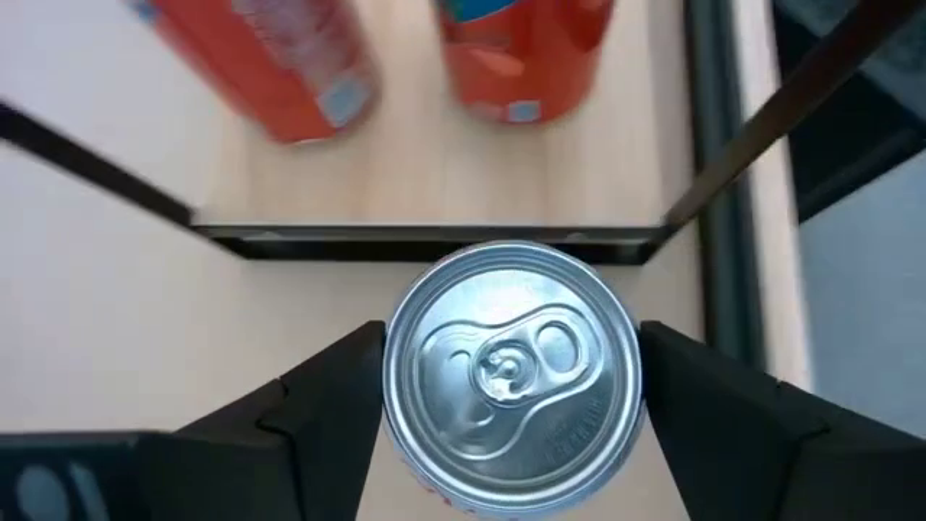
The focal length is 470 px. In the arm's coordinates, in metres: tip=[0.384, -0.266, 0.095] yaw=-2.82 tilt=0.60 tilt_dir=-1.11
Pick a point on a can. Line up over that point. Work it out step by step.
Can: at (512, 385)
Where the gripper would land: (512, 342)
Offset right in the picture ≈ -0.001 m
Offset up in the picture ≈ -0.009 m
Picture right, in the arm's axes = (cos(yaw), sin(yaw)) = (cos(-2.82), sin(-2.82)) = (-0.949, -0.316)
Picture up, in the arm's axes = (-sin(yaw), cos(yaw)) = (0.316, -0.949)
Move = offset right * picture right + offset up * picture up = -0.001 * (-0.949, -0.316) + (-0.009) * (0.316, -0.949) = (-0.002, 0.009) m
Goal = tip + move = (0.384, -0.266) + (-0.002, 0.009) = (0.382, -0.257) m
Length of the move = sqrt((-0.002)^2 + 0.009^2) = 0.009 m
Lined up before moving (within 0.02 m)? 0.009 < 0.02, so yes
